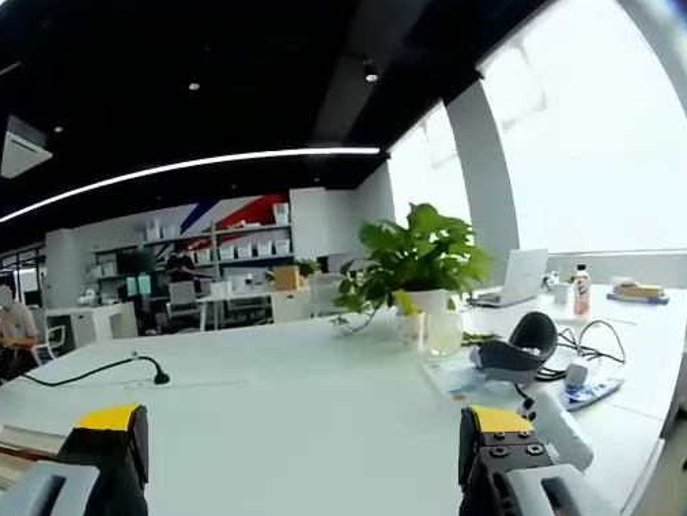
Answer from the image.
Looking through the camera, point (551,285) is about 40.7 inches away.
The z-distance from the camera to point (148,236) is 170.8 inches.
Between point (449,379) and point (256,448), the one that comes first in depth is point (256,448).
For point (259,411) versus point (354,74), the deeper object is point (354,74).
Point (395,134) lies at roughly 150.2 inches from the camera.
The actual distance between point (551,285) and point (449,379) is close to 37.7 inches.
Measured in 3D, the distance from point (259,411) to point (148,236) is 205.9 inches.
